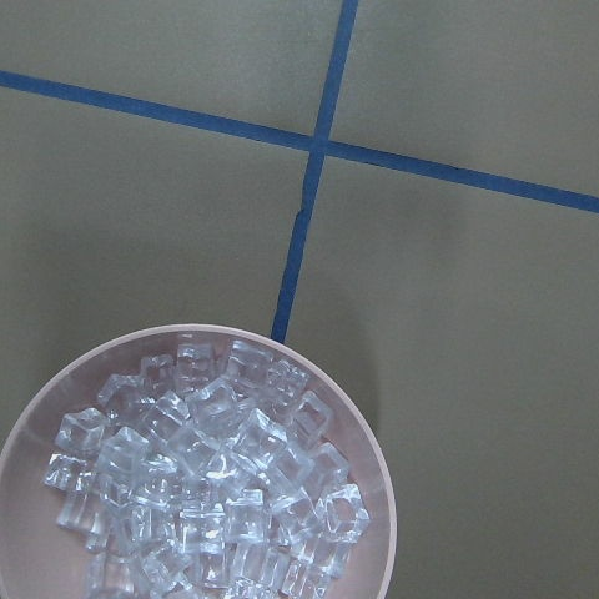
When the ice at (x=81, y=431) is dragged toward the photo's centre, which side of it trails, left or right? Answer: left
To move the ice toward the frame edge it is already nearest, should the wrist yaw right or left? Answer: right
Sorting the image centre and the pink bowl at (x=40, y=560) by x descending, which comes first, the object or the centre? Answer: the centre
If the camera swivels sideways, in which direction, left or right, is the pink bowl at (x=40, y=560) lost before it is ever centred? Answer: right
